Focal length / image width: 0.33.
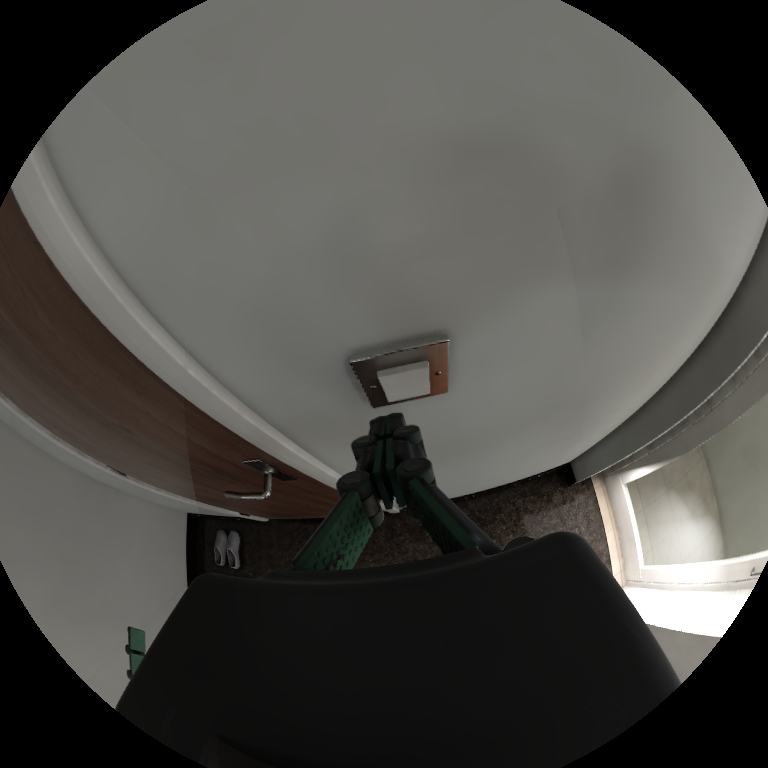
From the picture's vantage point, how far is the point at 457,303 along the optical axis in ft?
0.594

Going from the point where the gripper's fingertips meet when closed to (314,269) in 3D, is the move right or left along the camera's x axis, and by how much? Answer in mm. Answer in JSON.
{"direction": "left", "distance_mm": 48}

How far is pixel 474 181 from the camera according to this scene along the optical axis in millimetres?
104

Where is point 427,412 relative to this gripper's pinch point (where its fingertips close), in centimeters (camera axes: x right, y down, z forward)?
(5.2, -0.1, 15.7)

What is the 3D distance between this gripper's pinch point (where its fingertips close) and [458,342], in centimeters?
11.0

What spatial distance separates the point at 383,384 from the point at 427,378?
0.133 ft

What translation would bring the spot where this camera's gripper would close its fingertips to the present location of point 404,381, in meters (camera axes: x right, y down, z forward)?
(0.014, -0.040, 0.062)

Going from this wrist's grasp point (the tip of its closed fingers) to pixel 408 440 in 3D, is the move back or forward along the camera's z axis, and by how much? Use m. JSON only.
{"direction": "back", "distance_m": 0.030}

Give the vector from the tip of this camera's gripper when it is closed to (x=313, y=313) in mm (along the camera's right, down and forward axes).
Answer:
(-55, -88, 7)

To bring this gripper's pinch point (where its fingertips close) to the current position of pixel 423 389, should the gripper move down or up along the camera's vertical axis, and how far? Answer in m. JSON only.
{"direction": "up", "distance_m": 0.032}

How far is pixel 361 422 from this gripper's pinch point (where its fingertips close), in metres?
0.161

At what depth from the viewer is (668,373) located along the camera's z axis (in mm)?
387

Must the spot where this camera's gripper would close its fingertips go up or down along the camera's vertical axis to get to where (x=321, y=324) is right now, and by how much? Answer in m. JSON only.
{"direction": "up", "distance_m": 0.082}

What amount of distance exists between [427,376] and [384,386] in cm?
4.0

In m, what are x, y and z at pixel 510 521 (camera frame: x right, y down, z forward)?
(0.679, 0.738, 1.113)

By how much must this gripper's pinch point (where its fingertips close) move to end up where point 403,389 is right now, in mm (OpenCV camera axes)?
(14, -32, 76)

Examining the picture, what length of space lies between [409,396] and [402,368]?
0.052 meters

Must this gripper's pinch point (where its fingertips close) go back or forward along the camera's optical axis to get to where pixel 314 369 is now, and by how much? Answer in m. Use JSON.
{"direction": "forward", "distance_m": 0.059}

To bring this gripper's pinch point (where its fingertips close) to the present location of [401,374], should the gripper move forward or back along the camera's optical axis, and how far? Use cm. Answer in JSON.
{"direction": "forward", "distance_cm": 4.7}

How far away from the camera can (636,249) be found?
0.417 feet
